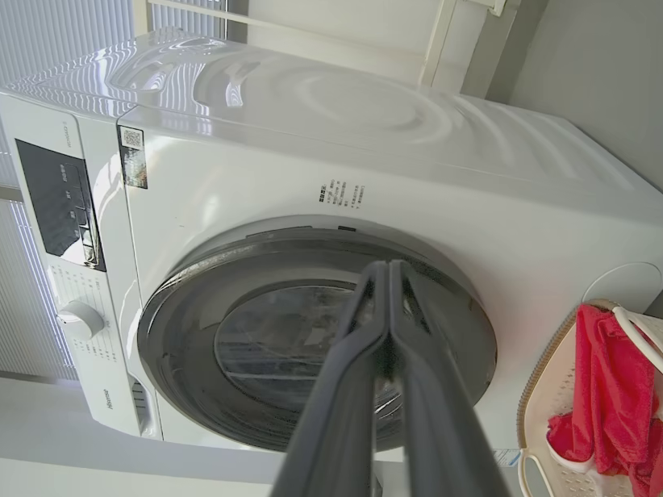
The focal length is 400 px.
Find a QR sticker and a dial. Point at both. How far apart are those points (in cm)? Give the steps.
QR sticker: pixel (132, 156), depth ≈ 39.9 cm
Dial: pixel (81, 319), depth ≈ 51.8 cm
Offset in the image plane ≈ 24.6 cm
Depth offset = 51.8 - 39.9 = 11.9 cm
Straight-line distance = √(offset in the image plane² + depth offset²) = √(24.6² + 11.9²) = 27.3 cm
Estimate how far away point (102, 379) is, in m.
0.61
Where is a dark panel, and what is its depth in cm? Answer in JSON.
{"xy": [57, 202], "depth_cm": 44.1}
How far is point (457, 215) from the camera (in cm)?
43.7
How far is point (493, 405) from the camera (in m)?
0.63
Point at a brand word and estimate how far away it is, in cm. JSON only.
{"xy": [106, 396], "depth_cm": 64.0}
